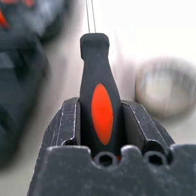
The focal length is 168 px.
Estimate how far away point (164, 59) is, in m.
0.147
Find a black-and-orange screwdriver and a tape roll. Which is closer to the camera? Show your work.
Black-and-orange screwdriver: pixel (100, 100), depth ≈ 8.2 cm
Tape roll: pixel (169, 85), depth ≈ 13.4 cm
Comparison: 8.2 < 13.4
Closer: black-and-orange screwdriver
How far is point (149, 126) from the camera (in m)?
0.064
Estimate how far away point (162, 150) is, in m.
0.056
